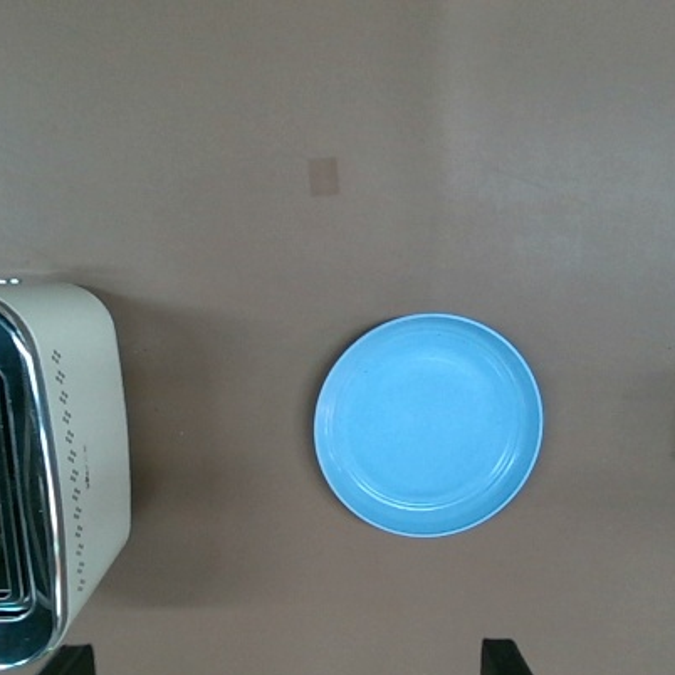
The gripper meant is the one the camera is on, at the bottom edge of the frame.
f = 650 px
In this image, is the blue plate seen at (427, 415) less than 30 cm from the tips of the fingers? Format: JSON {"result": false}
